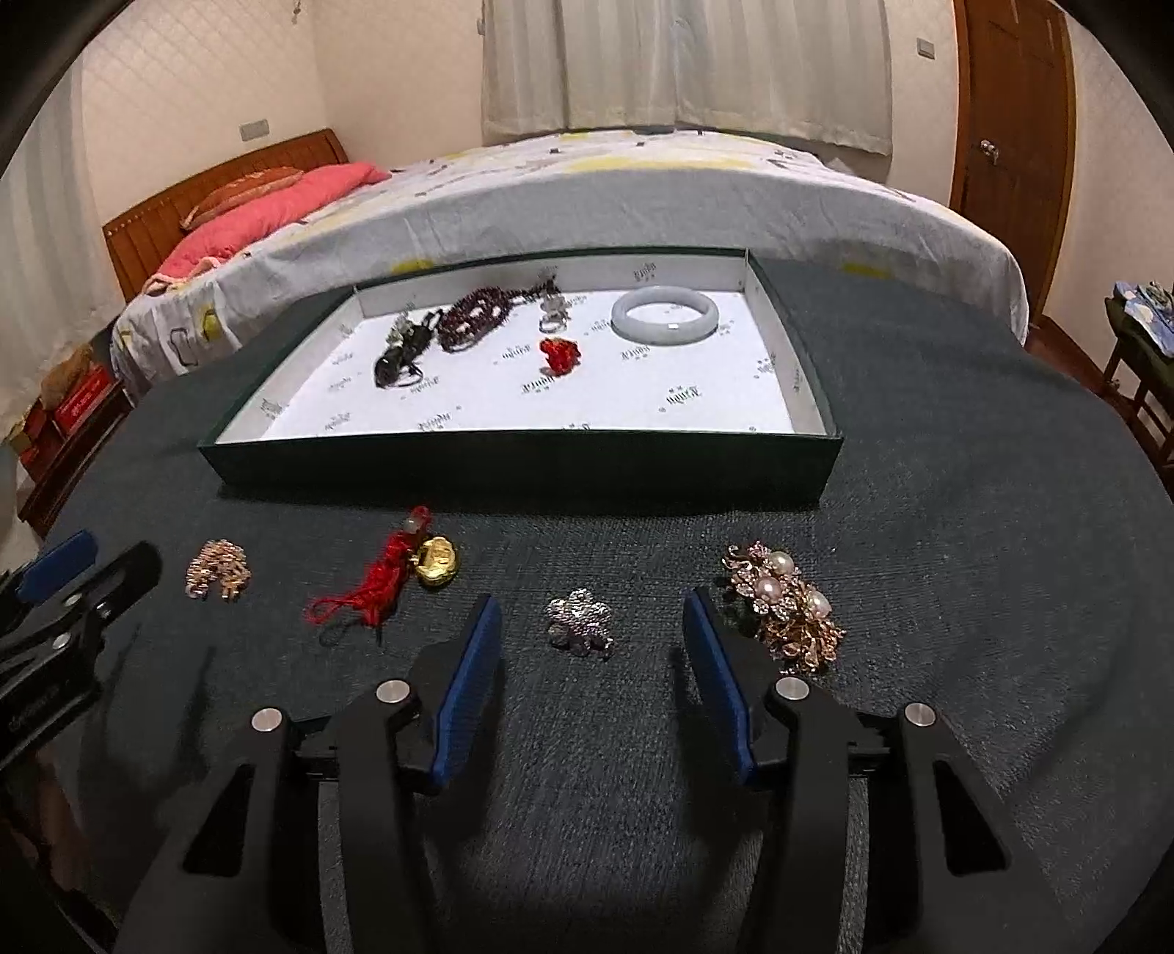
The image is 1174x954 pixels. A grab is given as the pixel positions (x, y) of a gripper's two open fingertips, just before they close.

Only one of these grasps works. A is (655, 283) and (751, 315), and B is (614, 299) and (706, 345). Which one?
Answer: B

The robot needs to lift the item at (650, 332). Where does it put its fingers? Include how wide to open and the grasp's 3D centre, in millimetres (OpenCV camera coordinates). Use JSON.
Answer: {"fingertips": [[597, 316], [734, 318]], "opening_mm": 88, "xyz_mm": [46, -111, 266]}

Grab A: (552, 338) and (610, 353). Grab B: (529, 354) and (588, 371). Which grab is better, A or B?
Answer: B

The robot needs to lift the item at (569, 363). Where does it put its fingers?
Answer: [[528, 346], [599, 376]]

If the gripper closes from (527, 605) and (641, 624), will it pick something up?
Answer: Yes

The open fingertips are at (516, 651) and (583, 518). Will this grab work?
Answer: No

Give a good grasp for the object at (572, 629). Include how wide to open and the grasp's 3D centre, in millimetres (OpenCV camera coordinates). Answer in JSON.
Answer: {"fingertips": [[565, 670], [597, 573]], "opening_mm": 36, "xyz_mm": [-4, 41, 140]}

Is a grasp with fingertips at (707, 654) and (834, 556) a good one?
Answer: Yes

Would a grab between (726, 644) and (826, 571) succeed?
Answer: Yes

